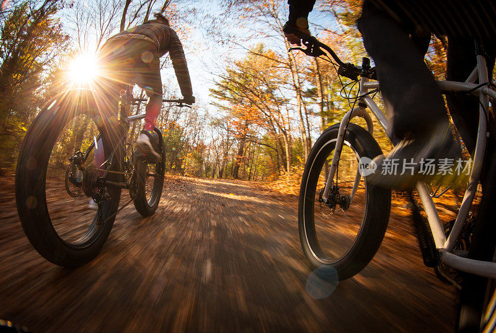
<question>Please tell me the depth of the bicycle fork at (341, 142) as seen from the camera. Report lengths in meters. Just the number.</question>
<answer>1.309</answer>
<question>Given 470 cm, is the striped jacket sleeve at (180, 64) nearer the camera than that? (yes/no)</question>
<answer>yes</answer>
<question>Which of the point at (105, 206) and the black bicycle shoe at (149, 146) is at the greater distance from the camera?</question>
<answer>black bicycle shoe at (149, 146)</answer>
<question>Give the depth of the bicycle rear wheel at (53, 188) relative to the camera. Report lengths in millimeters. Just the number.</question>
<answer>1094</answer>
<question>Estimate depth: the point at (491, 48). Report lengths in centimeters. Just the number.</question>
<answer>94.8</answer>
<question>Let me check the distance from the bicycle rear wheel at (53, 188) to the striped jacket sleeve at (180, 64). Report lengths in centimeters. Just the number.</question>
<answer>119.7</answer>
